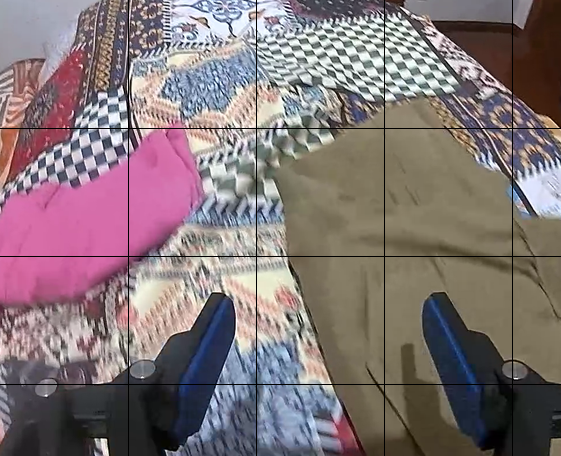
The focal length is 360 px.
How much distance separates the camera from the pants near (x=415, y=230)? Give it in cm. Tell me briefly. Close to 20.3 cm.
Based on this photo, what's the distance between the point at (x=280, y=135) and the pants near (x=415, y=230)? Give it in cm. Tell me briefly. About 14.7 cm.
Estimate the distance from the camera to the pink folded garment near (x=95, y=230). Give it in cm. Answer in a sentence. Its depth is about 29.9 cm.
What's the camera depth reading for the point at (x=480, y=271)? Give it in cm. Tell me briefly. Close to 18.4 cm.
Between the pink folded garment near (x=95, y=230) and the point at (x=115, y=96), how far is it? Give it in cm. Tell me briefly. 19.7 cm
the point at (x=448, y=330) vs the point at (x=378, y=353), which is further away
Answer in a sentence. It's the point at (x=378, y=353).
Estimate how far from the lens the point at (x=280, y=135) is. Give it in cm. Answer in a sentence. I'd say 29.6 cm.
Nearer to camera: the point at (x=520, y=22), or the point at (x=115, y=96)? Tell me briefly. The point at (x=115, y=96), I think.
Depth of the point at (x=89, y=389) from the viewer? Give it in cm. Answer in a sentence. It's about 7.3 cm away.
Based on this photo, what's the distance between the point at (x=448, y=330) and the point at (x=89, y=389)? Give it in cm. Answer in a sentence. I'd say 9.7 cm.
